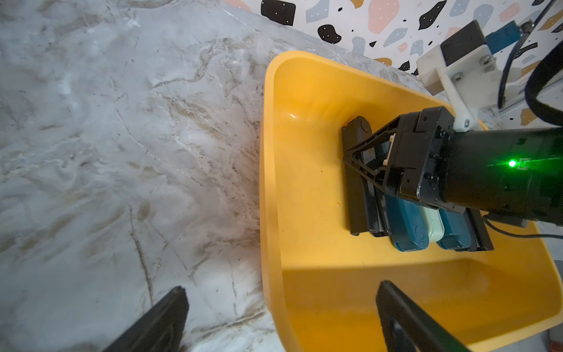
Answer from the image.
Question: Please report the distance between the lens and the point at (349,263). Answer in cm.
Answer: The point at (349,263) sits about 20.5 cm away.

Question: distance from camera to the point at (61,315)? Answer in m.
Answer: That's 0.127 m.

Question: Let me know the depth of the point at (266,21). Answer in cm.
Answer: It's 29.8 cm away.

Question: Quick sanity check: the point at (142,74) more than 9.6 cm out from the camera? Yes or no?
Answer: Yes.

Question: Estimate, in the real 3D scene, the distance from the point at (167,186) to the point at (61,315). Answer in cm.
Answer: About 10.0 cm apart.

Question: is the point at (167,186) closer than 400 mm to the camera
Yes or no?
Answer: Yes.

